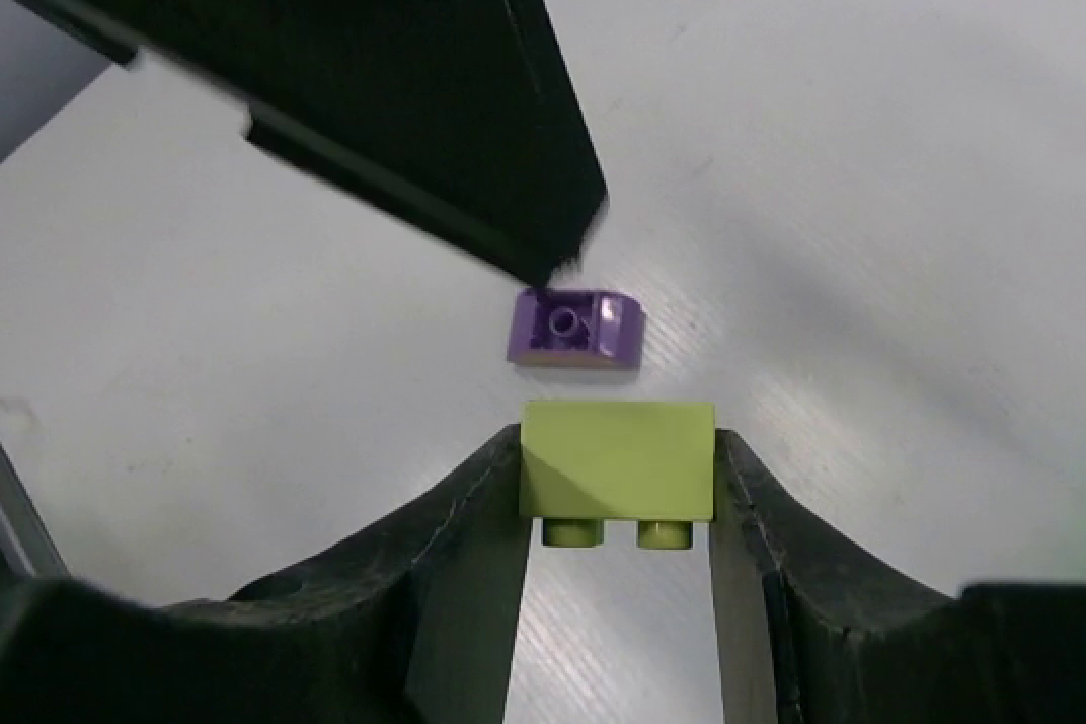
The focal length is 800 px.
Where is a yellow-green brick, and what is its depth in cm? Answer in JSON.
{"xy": [618, 459], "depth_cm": 12.6}
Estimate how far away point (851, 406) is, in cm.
34.7
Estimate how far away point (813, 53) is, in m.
0.408
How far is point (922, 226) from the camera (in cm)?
36.6
